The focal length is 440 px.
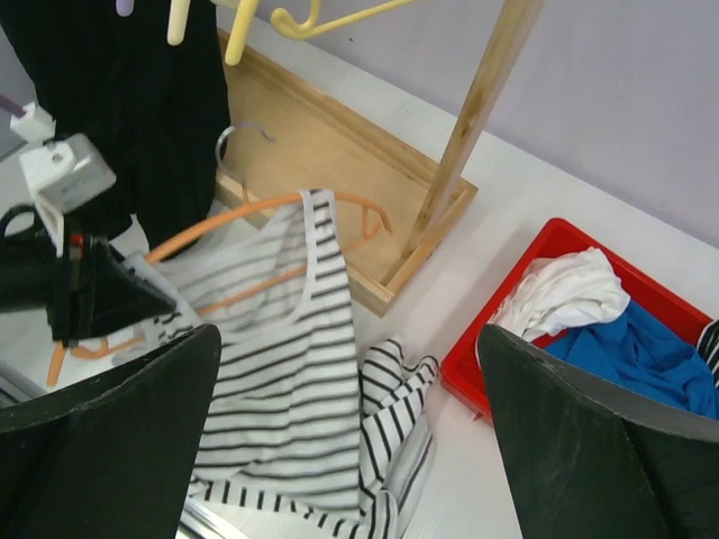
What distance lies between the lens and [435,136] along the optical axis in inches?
29.74

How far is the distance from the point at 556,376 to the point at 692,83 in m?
0.670

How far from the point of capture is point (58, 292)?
0.310 m

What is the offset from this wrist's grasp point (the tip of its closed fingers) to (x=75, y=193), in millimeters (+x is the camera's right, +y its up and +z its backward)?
(-182, 72, -137)

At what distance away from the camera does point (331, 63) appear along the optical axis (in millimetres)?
813

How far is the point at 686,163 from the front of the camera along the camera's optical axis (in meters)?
0.646

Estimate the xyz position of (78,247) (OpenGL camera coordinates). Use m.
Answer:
(-0.195, 0.018, -0.303)

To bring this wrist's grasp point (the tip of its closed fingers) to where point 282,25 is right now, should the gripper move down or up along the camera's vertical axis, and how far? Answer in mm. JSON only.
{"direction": "up", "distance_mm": 159}

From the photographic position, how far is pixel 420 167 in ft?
2.197

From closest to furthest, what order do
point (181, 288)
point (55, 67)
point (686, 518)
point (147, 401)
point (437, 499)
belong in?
point (686, 518) < point (147, 401) < point (181, 288) < point (437, 499) < point (55, 67)

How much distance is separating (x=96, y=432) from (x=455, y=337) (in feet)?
1.784

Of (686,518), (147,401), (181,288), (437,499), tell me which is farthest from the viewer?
(437,499)

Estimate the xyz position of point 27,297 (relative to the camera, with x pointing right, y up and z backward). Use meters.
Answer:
(-0.234, -0.017, -0.306)

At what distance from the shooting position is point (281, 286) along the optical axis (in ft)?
1.641

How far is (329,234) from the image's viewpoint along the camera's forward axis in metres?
0.453

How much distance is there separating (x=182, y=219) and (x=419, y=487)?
1.459 ft

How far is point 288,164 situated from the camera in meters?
0.684

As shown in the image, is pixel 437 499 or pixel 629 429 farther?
pixel 437 499

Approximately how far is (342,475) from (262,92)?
0.613m

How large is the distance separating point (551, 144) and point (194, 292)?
0.616 meters

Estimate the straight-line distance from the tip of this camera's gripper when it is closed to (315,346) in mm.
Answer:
329

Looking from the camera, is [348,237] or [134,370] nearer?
[134,370]

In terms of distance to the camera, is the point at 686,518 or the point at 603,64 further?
the point at 603,64

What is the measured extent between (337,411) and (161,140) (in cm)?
40.6

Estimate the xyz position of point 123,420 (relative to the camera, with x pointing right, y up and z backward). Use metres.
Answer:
(-0.047, -0.029, -0.087)

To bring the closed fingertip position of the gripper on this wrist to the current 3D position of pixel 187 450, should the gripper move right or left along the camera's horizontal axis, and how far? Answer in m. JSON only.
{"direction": "left", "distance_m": 0.044}

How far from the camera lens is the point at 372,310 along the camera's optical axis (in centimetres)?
58.6
